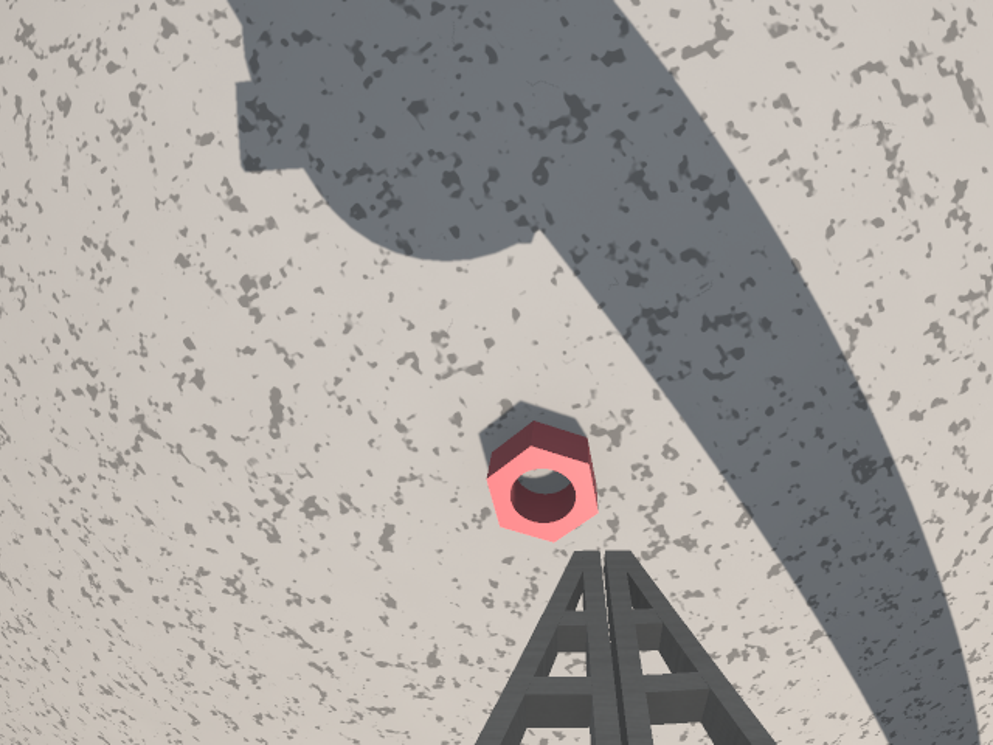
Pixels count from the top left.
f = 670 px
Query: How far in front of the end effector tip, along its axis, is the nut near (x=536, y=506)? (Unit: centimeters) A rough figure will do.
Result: 8 cm.
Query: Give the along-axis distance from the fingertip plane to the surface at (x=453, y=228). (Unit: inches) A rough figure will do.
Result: 4 in.
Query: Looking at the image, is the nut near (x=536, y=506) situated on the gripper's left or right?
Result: Left.
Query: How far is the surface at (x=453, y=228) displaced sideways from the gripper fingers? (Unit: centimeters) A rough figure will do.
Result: 4 cm to the left.
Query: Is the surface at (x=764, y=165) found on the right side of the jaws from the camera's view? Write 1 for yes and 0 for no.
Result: 1
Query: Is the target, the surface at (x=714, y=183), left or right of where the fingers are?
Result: Right.
